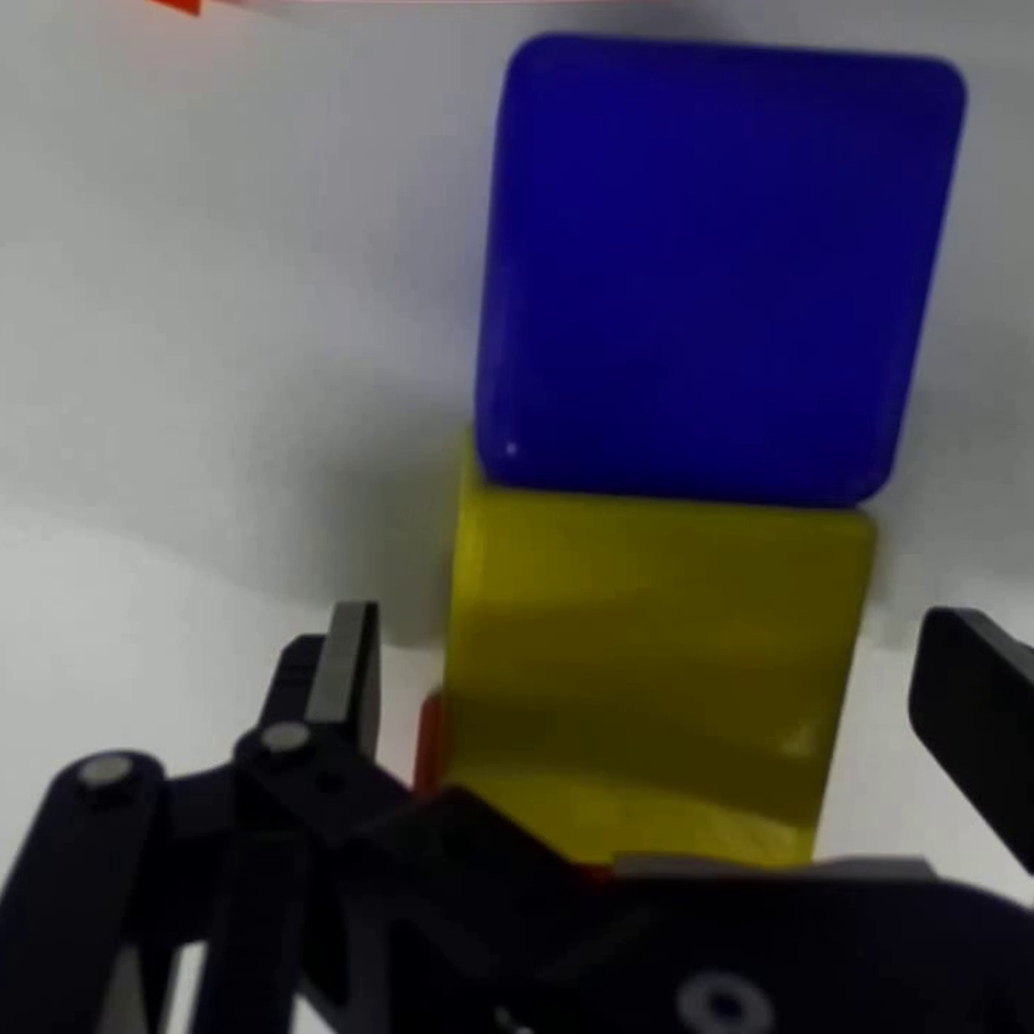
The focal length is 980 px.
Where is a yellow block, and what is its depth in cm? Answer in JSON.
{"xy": [654, 612], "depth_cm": 11.9}
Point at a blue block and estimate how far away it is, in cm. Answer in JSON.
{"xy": [724, 184], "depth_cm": 10.5}
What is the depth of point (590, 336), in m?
0.110
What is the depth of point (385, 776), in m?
0.107
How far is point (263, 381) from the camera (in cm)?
16.2
